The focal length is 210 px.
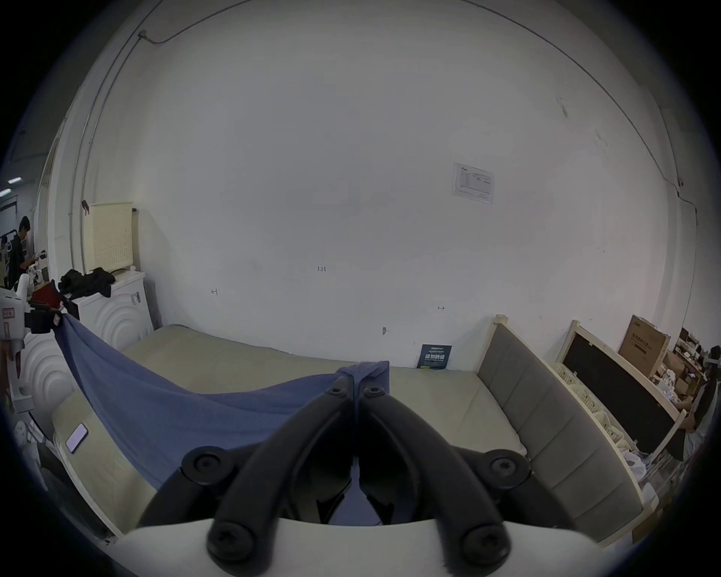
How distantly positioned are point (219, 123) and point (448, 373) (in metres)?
1.870

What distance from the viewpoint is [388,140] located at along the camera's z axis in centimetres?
81.2

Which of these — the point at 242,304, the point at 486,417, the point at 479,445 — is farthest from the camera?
the point at 242,304

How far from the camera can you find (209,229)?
0.946 m

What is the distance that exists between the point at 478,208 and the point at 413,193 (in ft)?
1.105

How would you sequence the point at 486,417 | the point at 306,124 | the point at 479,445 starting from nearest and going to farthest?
the point at 479,445 → the point at 486,417 → the point at 306,124

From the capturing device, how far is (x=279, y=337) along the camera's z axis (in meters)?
1.107

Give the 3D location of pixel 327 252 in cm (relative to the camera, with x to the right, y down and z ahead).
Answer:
(-15.5, -16.8, 97.1)

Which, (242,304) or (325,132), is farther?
(242,304)

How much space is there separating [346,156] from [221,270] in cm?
87.4

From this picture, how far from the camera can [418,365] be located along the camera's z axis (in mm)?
1126

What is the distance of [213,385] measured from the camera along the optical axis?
0.720 m

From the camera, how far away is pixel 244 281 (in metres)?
1.024

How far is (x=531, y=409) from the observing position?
565mm

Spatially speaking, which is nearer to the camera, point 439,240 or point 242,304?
point 439,240

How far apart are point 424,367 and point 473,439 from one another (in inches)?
21.38

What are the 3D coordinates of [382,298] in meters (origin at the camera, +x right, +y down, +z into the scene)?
(0.107, 0.048, 1.027)

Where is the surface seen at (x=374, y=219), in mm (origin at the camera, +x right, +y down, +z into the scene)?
(62, -310, 922)

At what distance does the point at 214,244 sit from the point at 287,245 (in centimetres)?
44.3

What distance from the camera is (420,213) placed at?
906 mm

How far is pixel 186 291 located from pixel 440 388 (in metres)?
1.561

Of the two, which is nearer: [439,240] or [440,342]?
[439,240]

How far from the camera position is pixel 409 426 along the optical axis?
6.5 centimetres
